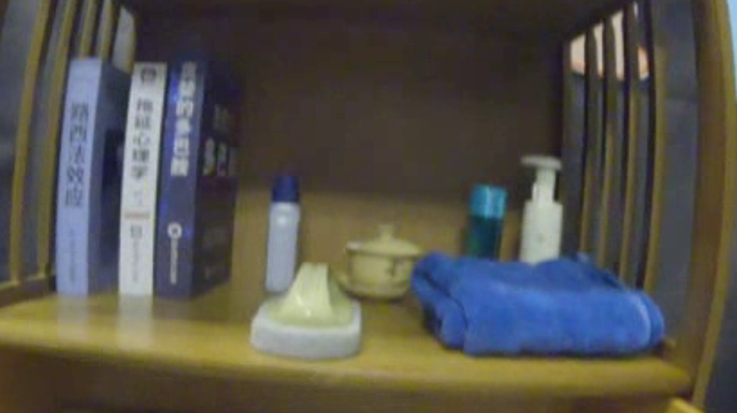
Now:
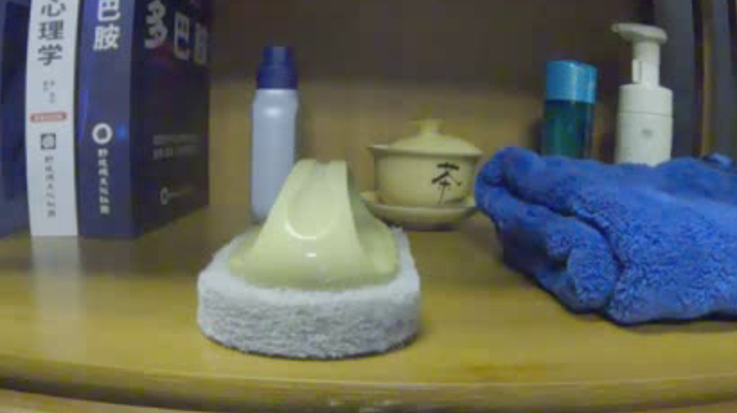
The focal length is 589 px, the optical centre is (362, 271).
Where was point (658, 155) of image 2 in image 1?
[547, 253]
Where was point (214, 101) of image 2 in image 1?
[240, 204]
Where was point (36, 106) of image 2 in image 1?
[128, 207]
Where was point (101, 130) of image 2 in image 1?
[174, 228]
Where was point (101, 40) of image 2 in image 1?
[176, 168]
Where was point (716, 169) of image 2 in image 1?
[574, 264]
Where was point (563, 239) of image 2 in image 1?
[443, 309]
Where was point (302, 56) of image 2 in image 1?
[304, 179]
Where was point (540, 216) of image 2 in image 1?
[437, 296]
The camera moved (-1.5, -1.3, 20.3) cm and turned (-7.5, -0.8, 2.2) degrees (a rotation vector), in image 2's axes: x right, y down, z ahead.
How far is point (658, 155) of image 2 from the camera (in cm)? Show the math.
In image 1: (547, 253)
Lens distortion: too large to triangulate
Depth ~ 39.2 cm
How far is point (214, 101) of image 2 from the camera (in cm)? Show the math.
In image 1: (240, 204)
Lens distortion: too large to triangulate
Depth ~ 47.3 cm
